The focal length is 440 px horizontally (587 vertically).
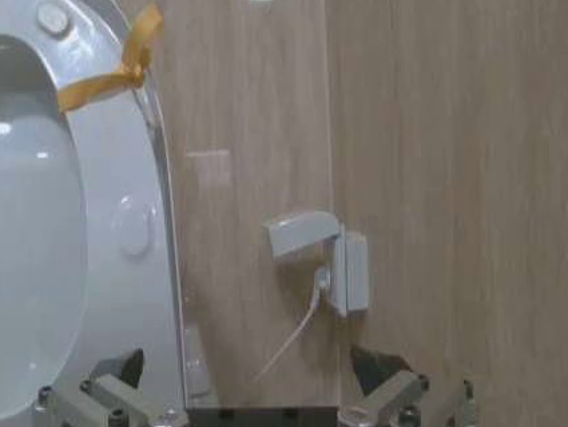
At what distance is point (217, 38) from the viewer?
0.754 m

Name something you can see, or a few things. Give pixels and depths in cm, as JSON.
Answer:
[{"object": "white wall socket", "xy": [338, 276], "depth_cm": 69.7}]

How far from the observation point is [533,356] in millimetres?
387

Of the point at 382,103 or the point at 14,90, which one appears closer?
the point at 14,90

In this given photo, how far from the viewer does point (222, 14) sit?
758mm

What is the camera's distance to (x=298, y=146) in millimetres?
764

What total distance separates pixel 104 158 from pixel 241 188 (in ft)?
1.142

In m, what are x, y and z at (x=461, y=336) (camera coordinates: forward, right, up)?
(0.480, 0.187, -0.098)

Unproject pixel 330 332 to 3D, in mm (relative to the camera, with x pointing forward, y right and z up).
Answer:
(785, 82, -159)

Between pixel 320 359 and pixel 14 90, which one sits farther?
pixel 320 359

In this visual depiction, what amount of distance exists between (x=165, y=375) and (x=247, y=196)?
40.3 centimetres

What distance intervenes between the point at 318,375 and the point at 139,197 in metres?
0.472

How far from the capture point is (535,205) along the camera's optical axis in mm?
380

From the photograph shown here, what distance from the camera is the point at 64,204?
1.579 feet

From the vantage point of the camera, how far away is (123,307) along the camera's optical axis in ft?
1.258

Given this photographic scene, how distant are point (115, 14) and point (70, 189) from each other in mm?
163

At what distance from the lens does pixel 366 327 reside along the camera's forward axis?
713 mm
